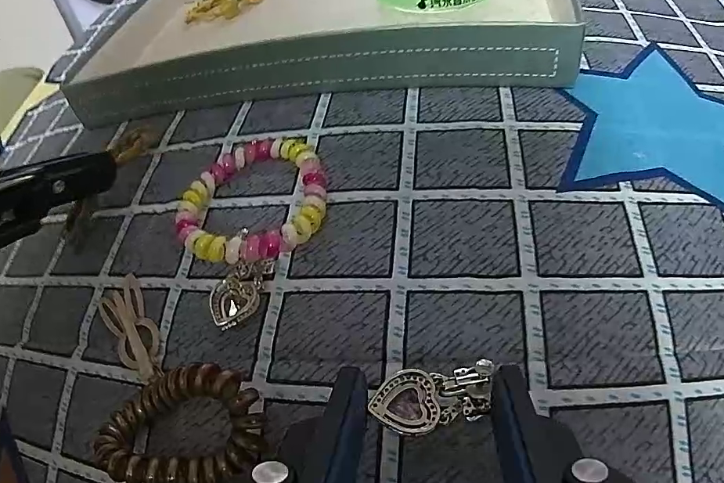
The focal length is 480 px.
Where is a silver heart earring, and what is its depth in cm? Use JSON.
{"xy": [420, 401], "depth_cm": 13.0}
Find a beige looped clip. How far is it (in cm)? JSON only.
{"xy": [131, 326], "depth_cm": 15.4}
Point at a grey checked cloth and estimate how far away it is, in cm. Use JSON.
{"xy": [596, 275], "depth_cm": 15.5}
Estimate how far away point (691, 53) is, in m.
0.228
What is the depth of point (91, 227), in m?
0.190
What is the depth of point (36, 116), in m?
0.269
